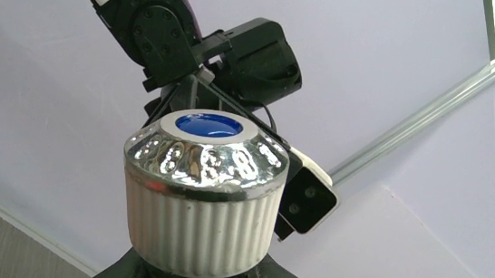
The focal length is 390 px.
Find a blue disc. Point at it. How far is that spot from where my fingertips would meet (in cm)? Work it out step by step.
Where the fingertips would meet: at (196, 240), depth: about 14.9 cm
Blue disc: at (202, 124), depth: about 9.8 cm
Forward = object depth - fingertip depth = 9.8 - 14.9 = -5.1 cm
Right of the fingertips: about 0.3 cm
Down from the fingertips: about -3.5 cm
Distance = sqrt(forward^2 + right^2 + down^2) = sqrt((-5.1)^2 + 0.3^2 + (-3.5)^2) = 6.2 cm
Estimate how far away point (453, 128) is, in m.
0.803
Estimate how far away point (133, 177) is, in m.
0.091
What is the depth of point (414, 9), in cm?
71.2
